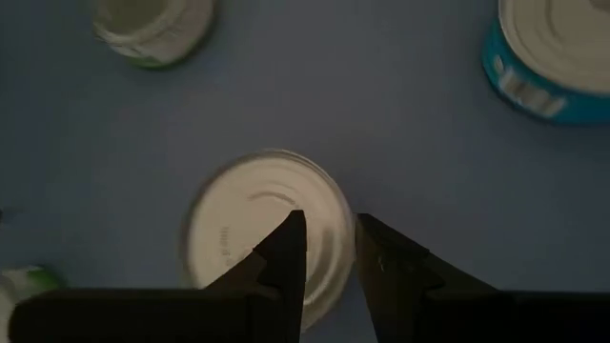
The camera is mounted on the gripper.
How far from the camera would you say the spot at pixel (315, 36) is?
0.201 m
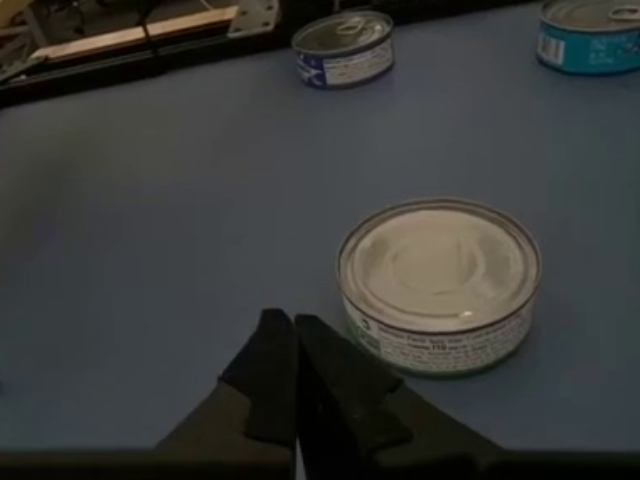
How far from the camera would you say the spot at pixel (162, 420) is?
0.240 m
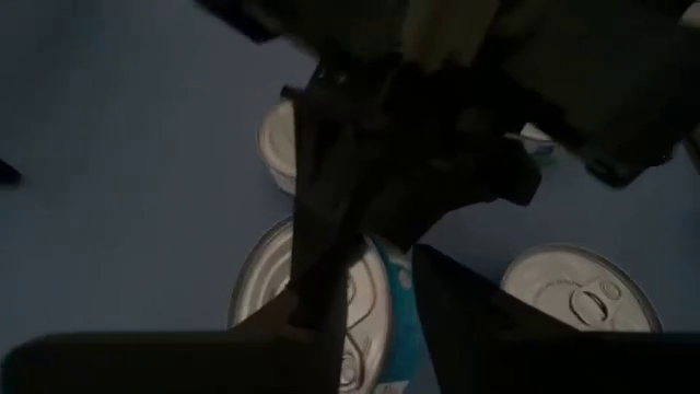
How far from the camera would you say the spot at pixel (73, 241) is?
0.243 m
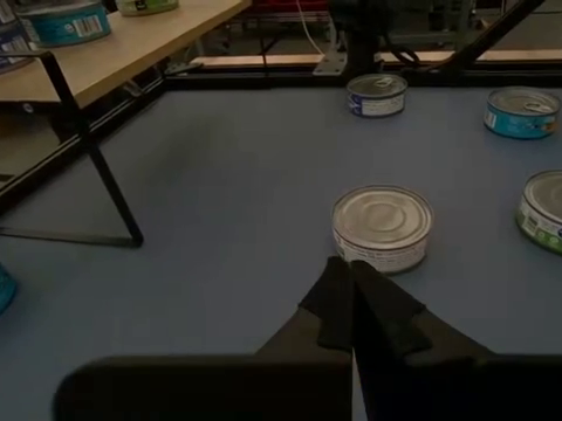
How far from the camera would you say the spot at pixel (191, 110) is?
0.636 m
